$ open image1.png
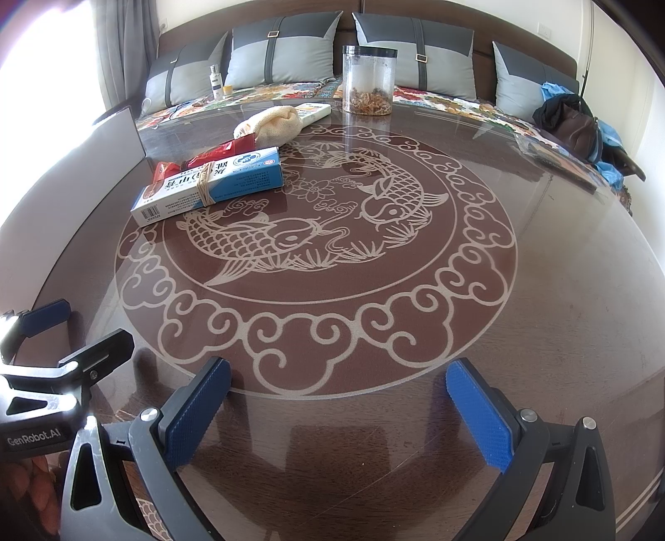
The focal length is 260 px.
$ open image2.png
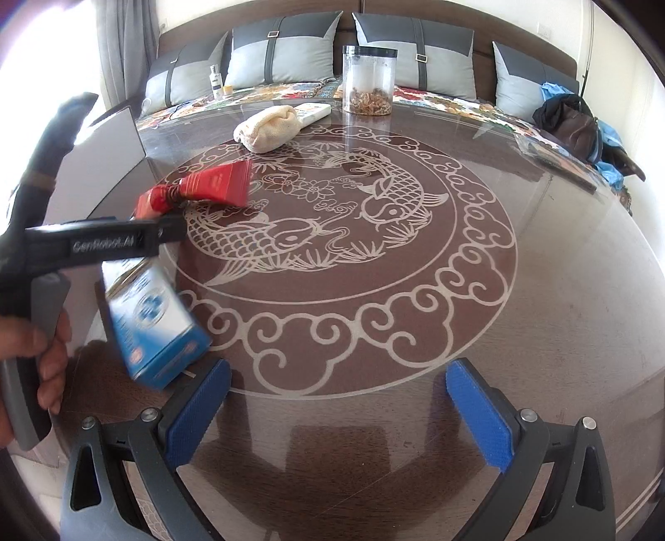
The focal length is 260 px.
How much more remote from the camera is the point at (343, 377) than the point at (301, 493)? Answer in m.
roughly 0.032 m
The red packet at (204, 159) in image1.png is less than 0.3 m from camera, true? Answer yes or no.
yes
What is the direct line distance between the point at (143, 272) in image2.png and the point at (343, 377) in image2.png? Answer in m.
roughly 0.127 m
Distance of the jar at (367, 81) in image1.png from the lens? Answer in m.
roughly 0.297 m
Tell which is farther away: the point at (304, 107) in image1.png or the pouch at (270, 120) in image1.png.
the point at (304, 107) in image1.png
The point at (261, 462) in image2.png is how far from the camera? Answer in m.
roughly 0.089 m
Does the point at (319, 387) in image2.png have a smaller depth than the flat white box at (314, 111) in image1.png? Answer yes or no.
yes
